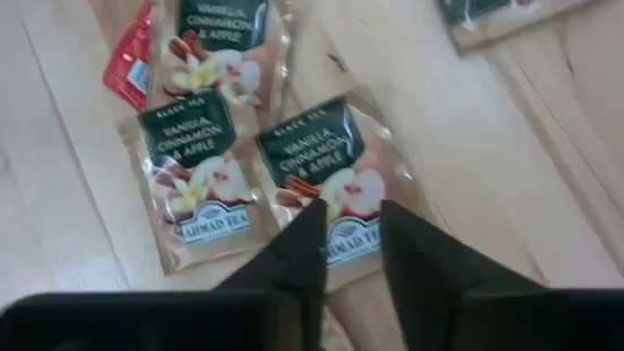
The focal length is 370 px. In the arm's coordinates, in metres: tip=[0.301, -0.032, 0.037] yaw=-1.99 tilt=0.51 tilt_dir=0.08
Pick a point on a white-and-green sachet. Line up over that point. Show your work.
White-and-green sachet: pixel (345, 216)
Spot straight below the gripper: (372, 202)
Gap right in the picture: about -0.011 m
Gap up in the picture: about -0.006 m
Picture right, in the arm's axes = (cos(yaw), sin(yaw)) = (cos(-1.99), sin(-1.99)) = (-0.407, -0.913)
Picture up, in the arm's axes = (-sin(yaw), cos(yaw)) = (0.913, -0.407)
Move = gap right * picture right + gap up * picture up = -0.011 * (-0.407, -0.913) + (-0.006) * (0.913, -0.407) = (-0.001, 0.012) m
New position = tip + move = (0.301, -0.032) + (-0.001, 0.012) = (0.300, -0.020) m
Distance to move = sqrt((-0.001)^2 + 0.012^2) = 0.012 m
Already lined up (within 0.02 m)? 0.012 < 0.02, so yes
